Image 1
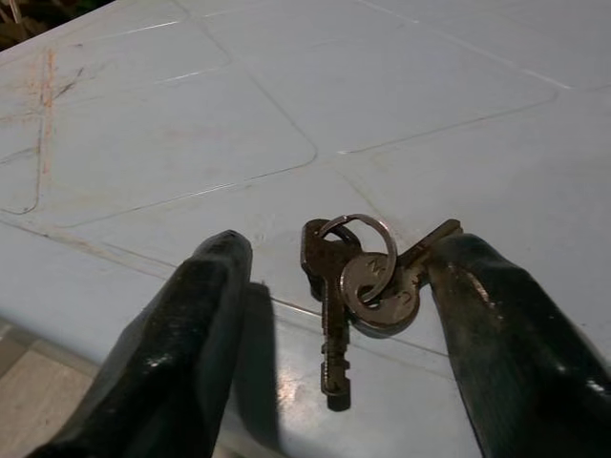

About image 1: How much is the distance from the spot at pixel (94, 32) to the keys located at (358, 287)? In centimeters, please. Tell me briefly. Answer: Straight line: 30.2 centimeters.
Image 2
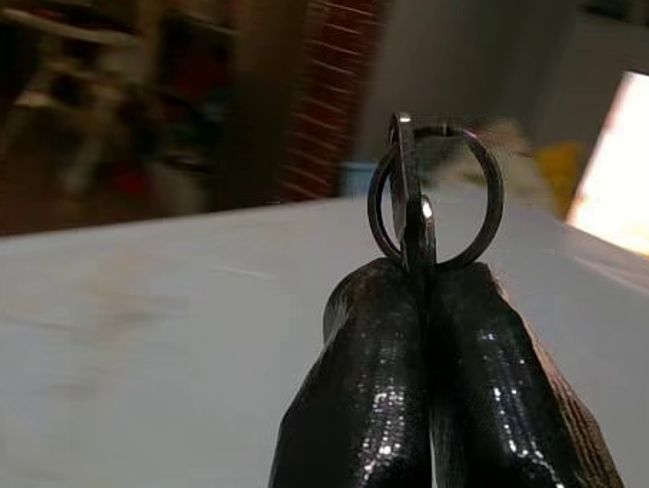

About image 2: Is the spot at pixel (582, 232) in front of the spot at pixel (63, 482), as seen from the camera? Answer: No
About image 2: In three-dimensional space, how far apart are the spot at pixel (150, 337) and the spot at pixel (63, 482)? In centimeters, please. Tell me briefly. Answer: Just about 10.6 centimeters.
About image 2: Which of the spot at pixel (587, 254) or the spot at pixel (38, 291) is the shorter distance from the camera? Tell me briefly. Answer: The spot at pixel (38, 291), it seems.
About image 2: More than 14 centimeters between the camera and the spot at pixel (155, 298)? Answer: Yes
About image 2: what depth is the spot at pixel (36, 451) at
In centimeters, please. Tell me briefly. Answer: Somewhere near 21.0 centimeters.
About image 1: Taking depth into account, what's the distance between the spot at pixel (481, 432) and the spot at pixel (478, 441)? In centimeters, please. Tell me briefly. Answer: About 0.2 centimeters apart.
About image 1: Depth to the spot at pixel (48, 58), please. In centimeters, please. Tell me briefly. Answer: I'd say 25.8 centimeters.
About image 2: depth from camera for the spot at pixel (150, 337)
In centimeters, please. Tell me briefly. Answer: It's 30.0 centimeters away.
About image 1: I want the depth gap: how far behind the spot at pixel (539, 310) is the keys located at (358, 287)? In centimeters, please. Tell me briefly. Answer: by 3.9 centimeters
